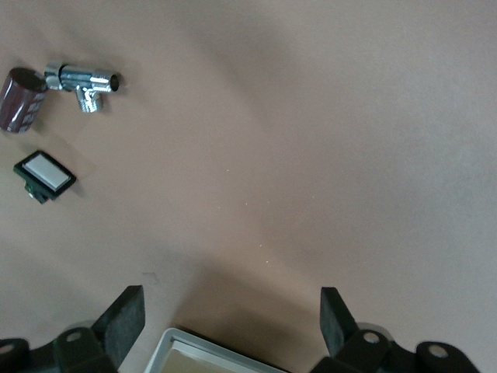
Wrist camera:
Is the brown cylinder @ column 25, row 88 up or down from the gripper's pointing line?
You'd move up.
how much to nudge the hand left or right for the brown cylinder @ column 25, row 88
Best guess: 18.9 centimetres left.
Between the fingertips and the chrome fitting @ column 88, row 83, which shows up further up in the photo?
In the photo, the chrome fitting @ column 88, row 83 appears further up.
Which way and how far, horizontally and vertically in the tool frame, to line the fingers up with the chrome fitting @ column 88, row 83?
You'd move 12.8 centimetres left and 14.4 centimetres up.
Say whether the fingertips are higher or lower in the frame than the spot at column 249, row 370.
In the frame, the fingertips appear higher than the spot at column 249, row 370.
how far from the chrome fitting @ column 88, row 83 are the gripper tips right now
Close to 21.8 centimetres.
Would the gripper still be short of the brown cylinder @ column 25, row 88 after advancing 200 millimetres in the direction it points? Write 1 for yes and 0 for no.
0
